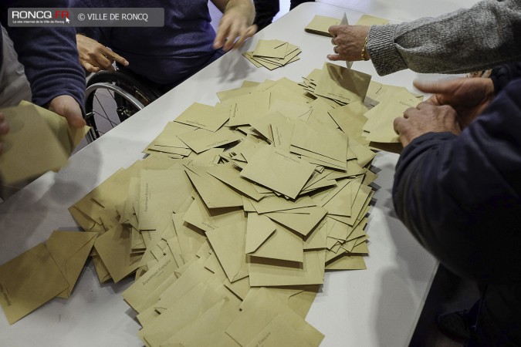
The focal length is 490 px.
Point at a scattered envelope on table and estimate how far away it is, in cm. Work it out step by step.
Position in the image: (70, 254)
Edge pixels: (65, 298), (72, 231)
Size in the image = sqrt((72 - 65)^2 + (298 - 231)^2) = 67 px
Actual size: about 11.0 cm
Distance from the camera = focal length * actual size / size in the image = 490 * 11.0 / 67 = 80.4 cm
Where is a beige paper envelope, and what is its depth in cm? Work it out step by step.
Position in the image: (278, 171)
Edge pixels: (248, 163), (308, 178)
Size in the image = sqrt((308 - 248)^2 + (178 - 163)^2) = 62 px
Actual size: about 11.2 cm
Distance from the camera = focal length * actual size / size in the image = 490 * 11.2 / 62 = 88.5 cm
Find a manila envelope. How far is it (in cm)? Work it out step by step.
Position in the image: (288, 271)
Edge pixels: (249, 275), (324, 267)
Size in the image = sqrt((324 - 249)^2 + (275 - 267)^2) = 75 px
Actual size: about 12.0 cm
Distance from the camera = focal length * actual size / size in the image = 490 * 12.0 / 75 = 78.4 cm
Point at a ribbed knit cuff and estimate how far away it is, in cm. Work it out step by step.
Position in the image: (384, 49)
Edge pixels: (377, 25), (390, 72)
Size in the image = sqrt((390 - 377)^2 + (72 - 25)^2) = 49 px
Actual size: about 10.1 cm
Distance from the camera = focal length * actual size / size in the image = 490 * 10.1 / 49 = 101.0 cm
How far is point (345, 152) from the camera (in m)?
0.934
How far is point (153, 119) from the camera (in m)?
1.066
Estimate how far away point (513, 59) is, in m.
0.897
